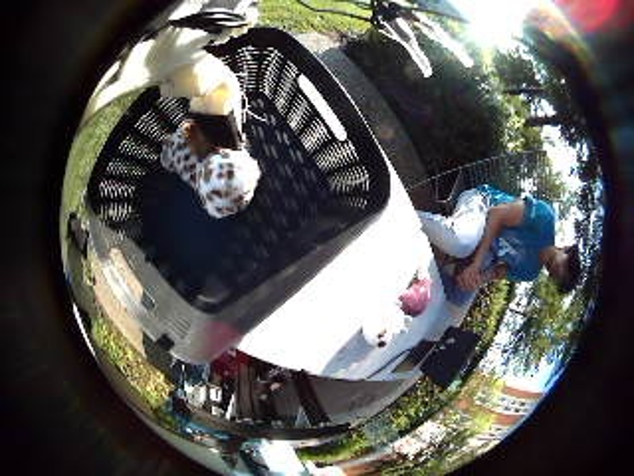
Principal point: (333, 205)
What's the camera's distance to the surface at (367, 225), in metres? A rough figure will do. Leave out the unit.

0.16

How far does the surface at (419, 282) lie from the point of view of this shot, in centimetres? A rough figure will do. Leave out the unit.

41

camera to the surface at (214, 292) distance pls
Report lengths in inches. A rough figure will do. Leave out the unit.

8

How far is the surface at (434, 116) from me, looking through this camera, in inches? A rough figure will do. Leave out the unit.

37

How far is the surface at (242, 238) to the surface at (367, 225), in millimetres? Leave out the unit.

197

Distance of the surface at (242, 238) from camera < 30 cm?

Yes.

